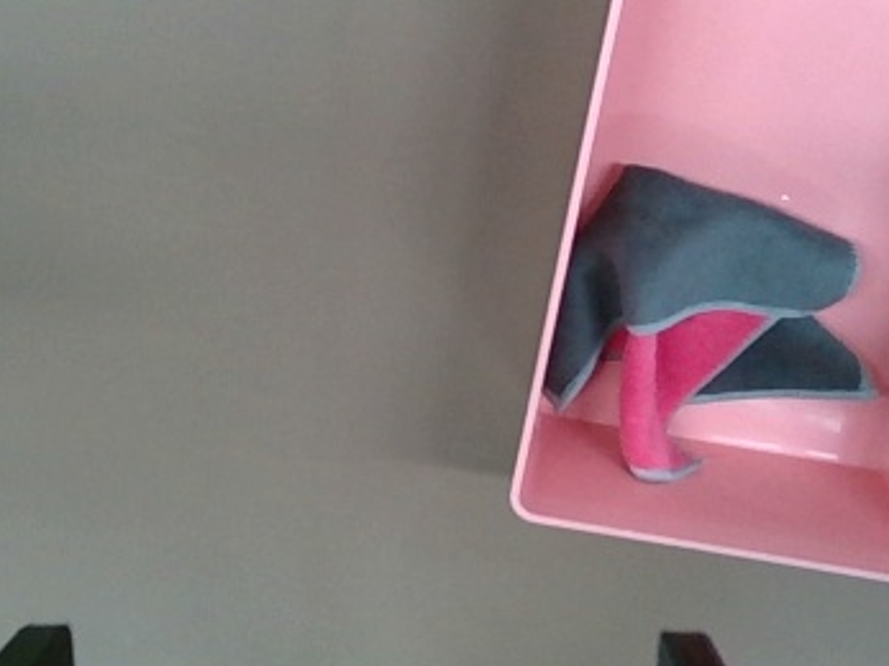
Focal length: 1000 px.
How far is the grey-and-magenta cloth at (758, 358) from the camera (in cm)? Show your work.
True size ≈ 18.4 cm
Opposite edges: (563, 295), (870, 395)
Apparent size = √((870 − 563)² + (395 − 295)²) = 323 px
Depth = focal length × true size ÷ apparent size = 1000 × 18.4 ÷ 323 = 57.0 cm
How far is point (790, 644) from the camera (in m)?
0.634
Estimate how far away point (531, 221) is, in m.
0.549
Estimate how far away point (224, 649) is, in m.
0.668
